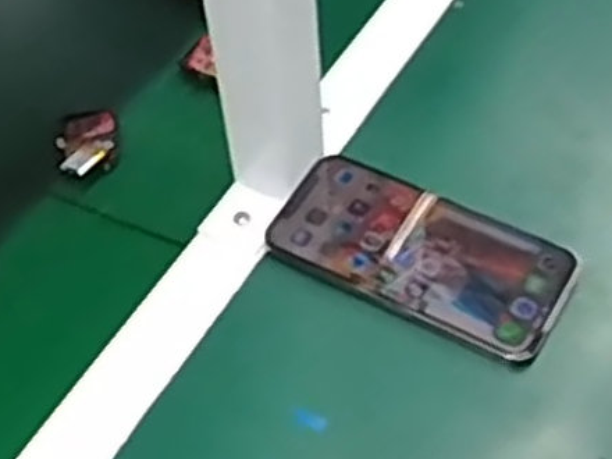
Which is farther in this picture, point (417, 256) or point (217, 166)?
point (217, 166)

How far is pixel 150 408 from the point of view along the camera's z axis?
489mm

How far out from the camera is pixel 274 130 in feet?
1.779

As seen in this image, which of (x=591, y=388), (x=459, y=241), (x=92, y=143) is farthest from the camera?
(x=92, y=143)

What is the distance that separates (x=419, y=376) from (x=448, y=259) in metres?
0.068

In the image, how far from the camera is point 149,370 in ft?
1.688

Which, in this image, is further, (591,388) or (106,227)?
(106,227)

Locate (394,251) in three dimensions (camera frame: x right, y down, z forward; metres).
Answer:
(0.047, 0.012, 0.537)

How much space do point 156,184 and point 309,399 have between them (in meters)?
0.171

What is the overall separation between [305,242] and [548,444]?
0.542 feet

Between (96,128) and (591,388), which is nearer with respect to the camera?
(591,388)

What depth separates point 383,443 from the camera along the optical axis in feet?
1.566

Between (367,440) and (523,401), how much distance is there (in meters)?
0.078

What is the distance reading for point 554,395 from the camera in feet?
1.597

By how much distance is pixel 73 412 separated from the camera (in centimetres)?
54.2

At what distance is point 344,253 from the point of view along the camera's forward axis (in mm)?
540

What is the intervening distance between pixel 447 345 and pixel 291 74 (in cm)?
15.7

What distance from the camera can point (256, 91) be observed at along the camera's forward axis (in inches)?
20.68

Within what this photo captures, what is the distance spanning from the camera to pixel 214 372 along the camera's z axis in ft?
1.650

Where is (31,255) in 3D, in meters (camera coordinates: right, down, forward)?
(-0.157, 0.015, 0.583)

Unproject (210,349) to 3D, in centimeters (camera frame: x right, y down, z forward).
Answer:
(-4.8, 6.1, 51.1)

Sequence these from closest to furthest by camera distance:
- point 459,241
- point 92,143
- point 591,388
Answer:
1. point 591,388
2. point 459,241
3. point 92,143

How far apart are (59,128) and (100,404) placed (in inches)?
7.03
